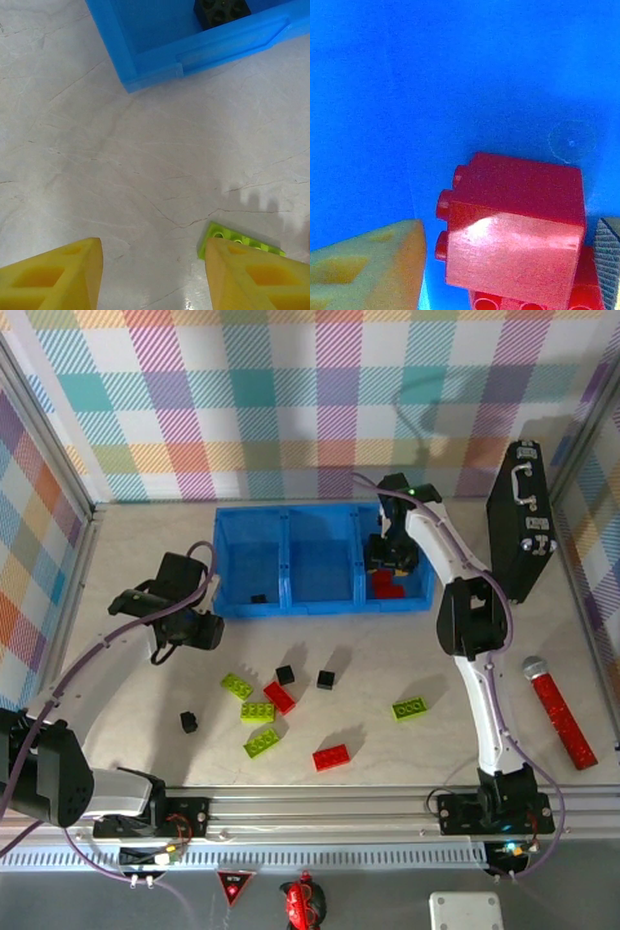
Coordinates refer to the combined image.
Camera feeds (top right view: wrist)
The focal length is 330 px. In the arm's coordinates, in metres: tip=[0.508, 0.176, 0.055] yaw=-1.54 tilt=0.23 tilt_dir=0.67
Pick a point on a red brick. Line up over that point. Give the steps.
Red brick: at (513, 233)
Spot straight below the gripper: (510, 236)
Error right in the image ≈ 0.001 m
Error up in the image ≈ 0.003 m
Image right, in the arm's axes = (cos(yaw), sin(yaw)) = (cos(-1.54), sin(-1.54)) = (0.031, -1.000)
Image up, in the arm's axes = (-sin(yaw), cos(yaw)) = (1.000, 0.031)
Move = error right × image right + error up × image up = 0.001 × (0.031, -1.000) + 0.003 × (1.000, 0.031) = (0.003, -0.001) m
New position = tip + move = (0.508, 0.176) + (0.003, -0.001) = (0.511, 0.175) m
Length of the move = √(0.003² + (-0.001)²) = 0.003 m
Lined up before the move (within 0.02 m)? 0.003 < 0.02, so yes
